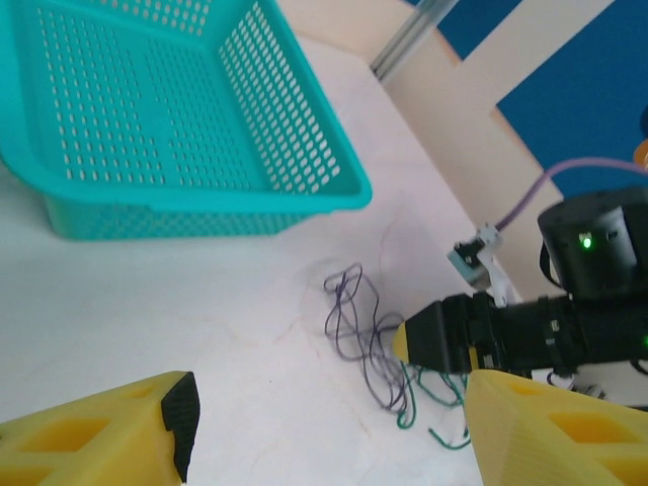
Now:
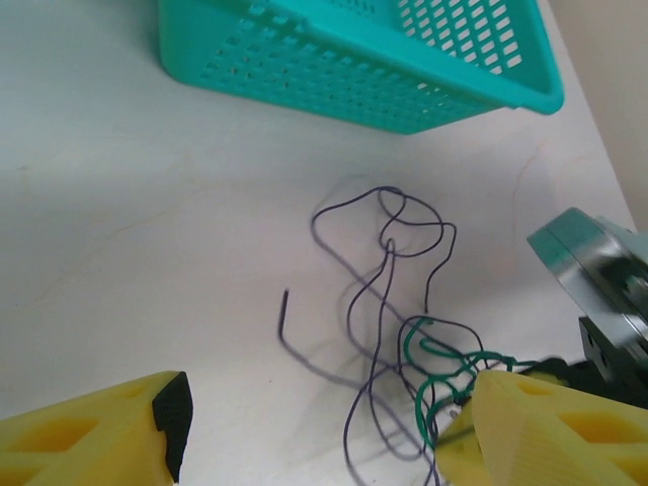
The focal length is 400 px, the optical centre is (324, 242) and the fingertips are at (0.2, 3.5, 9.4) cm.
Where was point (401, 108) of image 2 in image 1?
[256, 225]
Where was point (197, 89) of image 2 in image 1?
[87, 243]
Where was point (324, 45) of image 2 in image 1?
[171, 214]
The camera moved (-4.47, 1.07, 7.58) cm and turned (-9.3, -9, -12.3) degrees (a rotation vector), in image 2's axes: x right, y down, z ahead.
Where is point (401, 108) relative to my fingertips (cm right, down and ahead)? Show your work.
Same point in image 1: (256, 225)
Lens distortion: small
Without the rotation = (256, 225) rotated by (9.3, 9, 12.3) degrees = (331, 152)
Parallax in x = 331 - 401 = -70 px
Pixels from centre = 331 - 324 = 7 px
Depth = (focal length * move right - pixels from centre * move ahead) / parallax = (400 * (-4.47) - 7 * 7.58) / (-70) = (-1788 - 53.06) / (-70) = -1841.06 / (-70) = 26.3 cm
Right of the camera = (x - centre x) * depth / focal length = (401 - 324) * 26.3 / 400 = 5.1 cm
Down from the camera = (y - centre y) * depth / focal length = (108 - 242) * 26.3 / 400 = -8.8 cm
Offset = (right, down, depth) - fingertips = (5.1, -8.8, 26.3) - (0.2, 3.5, 9.4) = (4.9, -12.3, 16.9) cm
If I closed now, would that point be between the fingertips? no
